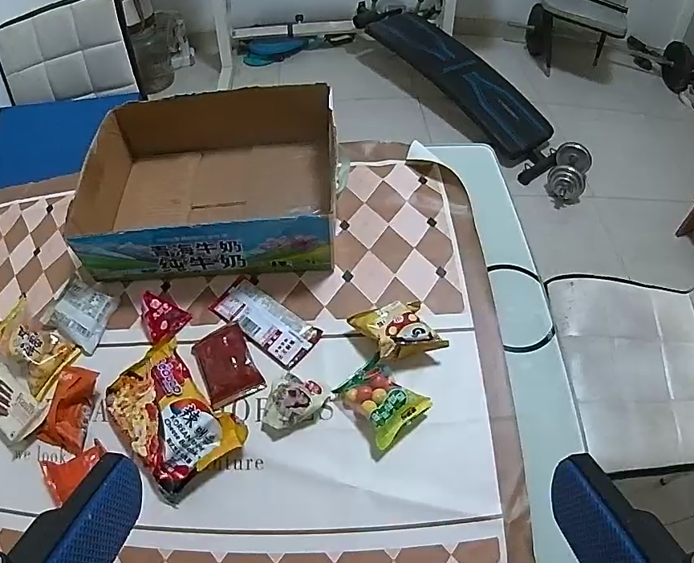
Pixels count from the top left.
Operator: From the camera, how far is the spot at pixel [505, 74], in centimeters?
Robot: It's 208.6cm away.
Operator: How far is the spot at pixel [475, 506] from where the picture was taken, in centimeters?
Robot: Its depth is about 45.7cm.
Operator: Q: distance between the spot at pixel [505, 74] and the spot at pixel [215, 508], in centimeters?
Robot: I'd say 220.4cm.
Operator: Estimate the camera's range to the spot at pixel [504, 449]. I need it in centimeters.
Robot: Close to 49.0cm.
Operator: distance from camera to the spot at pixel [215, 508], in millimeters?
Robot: Somewhere near 456mm.
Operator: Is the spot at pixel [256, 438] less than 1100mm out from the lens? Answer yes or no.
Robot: Yes.
